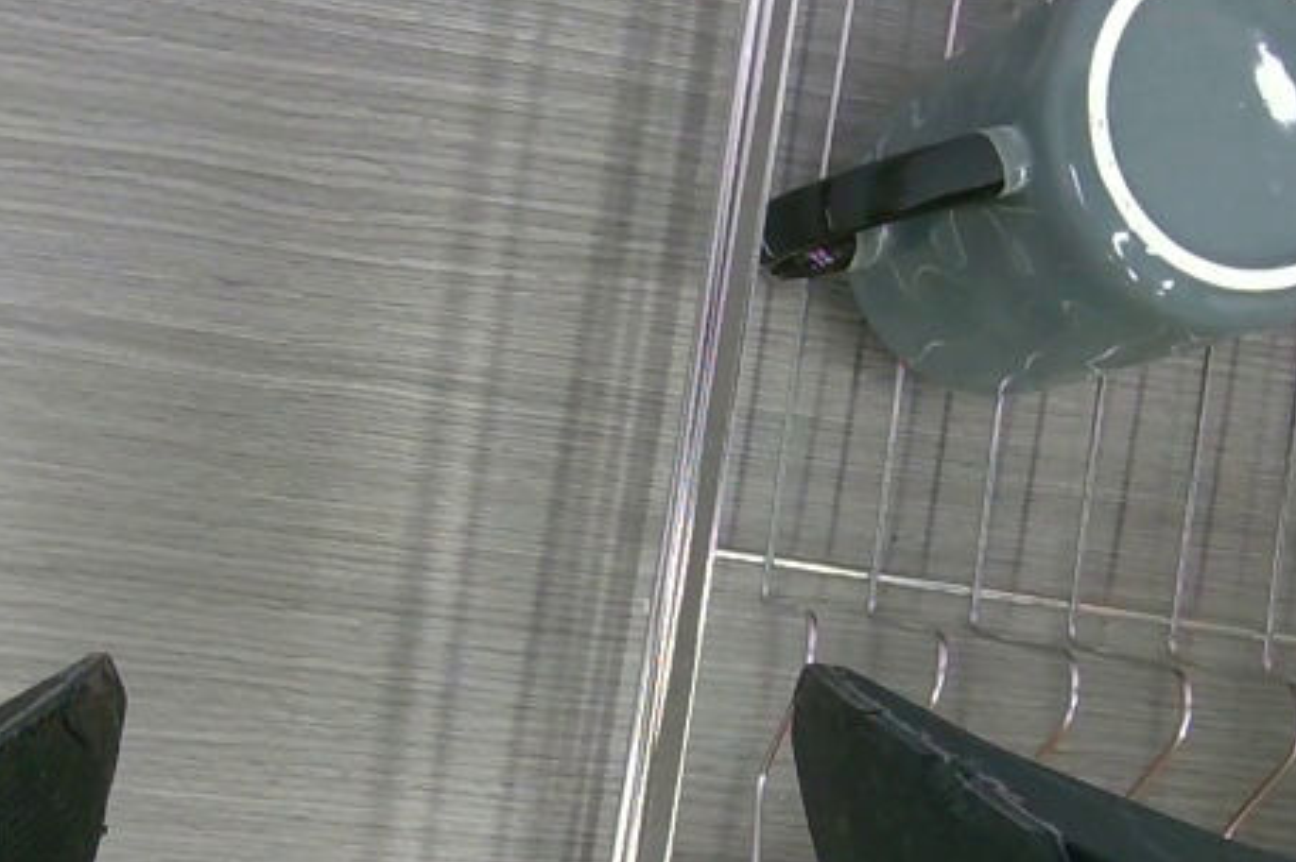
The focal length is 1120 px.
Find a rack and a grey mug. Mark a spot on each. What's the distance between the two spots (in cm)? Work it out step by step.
Rack: at (1124, 571), depth ≈ 33.4 cm
Grey mug: at (1149, 174), depth ≈ 21.1 cm
Offset in the image plane ≈ 10.1 cm
Depth offset = 33.4 − 21.1 = 12.3 cm
Straight-line distance = √(offset in the image plane² + depth offset²) = √(10.1² + 12.3²) = 15.9 cm
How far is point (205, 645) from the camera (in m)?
0.306
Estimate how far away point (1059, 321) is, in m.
0.239
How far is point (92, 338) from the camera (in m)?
0.301
